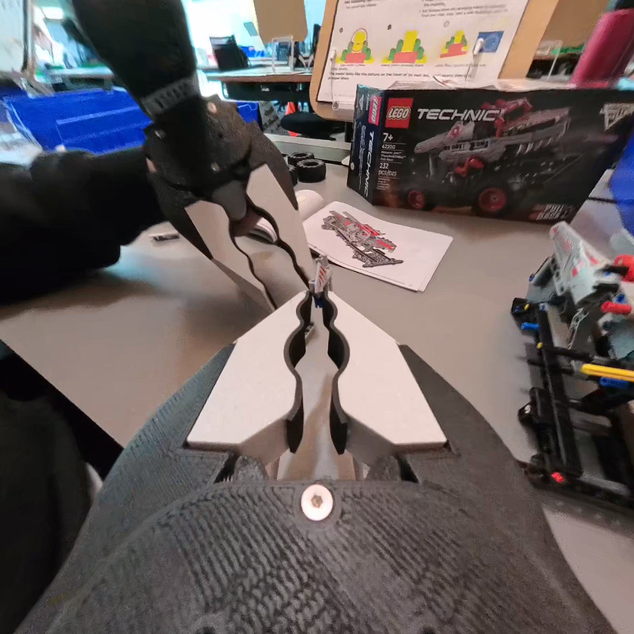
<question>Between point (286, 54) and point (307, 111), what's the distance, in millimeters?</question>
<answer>500 mm</answer>
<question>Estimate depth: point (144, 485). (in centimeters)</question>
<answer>5.5 cm</answer>
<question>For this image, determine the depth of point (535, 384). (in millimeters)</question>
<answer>193 mm</answer>
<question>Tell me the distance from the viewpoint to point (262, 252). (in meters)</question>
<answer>0.334 m</answer>
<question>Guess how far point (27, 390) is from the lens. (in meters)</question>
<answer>0.250 m</answer>
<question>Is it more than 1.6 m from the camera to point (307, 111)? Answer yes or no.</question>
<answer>yes</answer>
